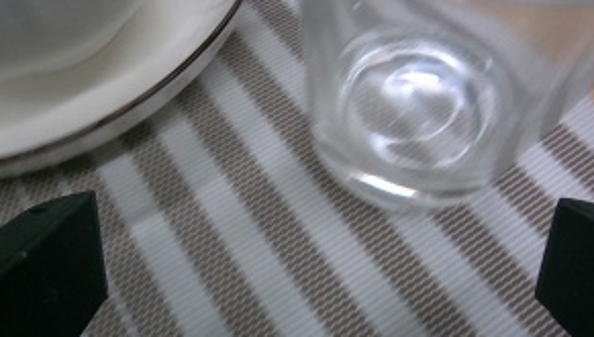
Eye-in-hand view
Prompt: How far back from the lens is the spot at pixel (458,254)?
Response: 13.0 centimeters.

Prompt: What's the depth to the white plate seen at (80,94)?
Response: 15.6 centimeters.

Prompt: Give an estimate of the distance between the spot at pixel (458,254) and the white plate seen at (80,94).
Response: 13.6 centimeters.

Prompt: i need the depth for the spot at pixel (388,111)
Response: 15.3 centimeters.

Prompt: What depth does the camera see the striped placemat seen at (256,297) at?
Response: 12.5 centimeters.

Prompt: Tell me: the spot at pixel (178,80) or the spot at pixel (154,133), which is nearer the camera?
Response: The spot at pixel (178,80).

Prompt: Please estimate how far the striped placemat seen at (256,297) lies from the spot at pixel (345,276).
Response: 2.7 centimeters.

